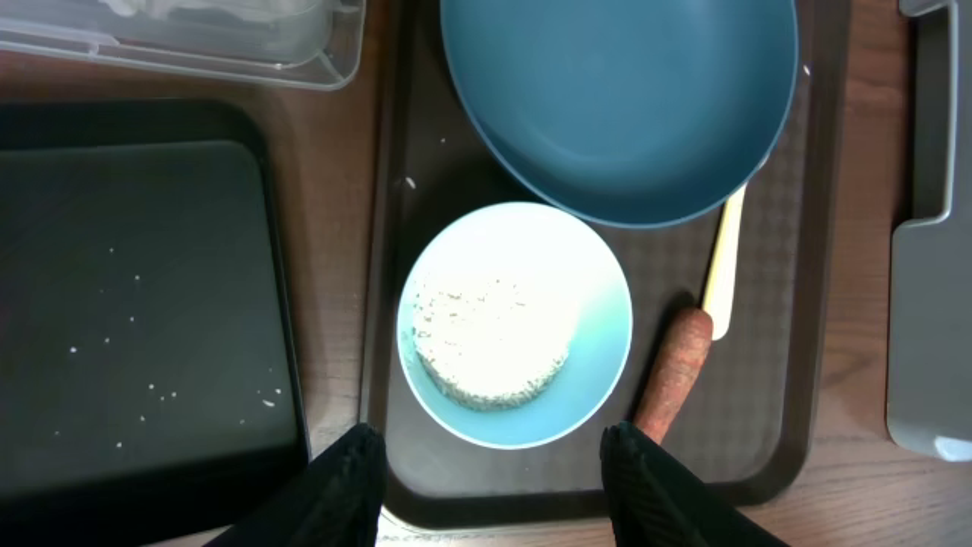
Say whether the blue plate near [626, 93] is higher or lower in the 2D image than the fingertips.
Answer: The blue plate near [626, 93] is higher in the 2D image.
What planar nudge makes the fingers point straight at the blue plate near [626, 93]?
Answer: 8.3 cm right and 3.9 cm up to line up with the blue plate near [626, 93].
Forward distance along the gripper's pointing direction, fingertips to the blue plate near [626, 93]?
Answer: About 24.6 cm.
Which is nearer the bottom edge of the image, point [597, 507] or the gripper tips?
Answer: Point [597, 507] is closer to the bottom edge than the gripper tips.
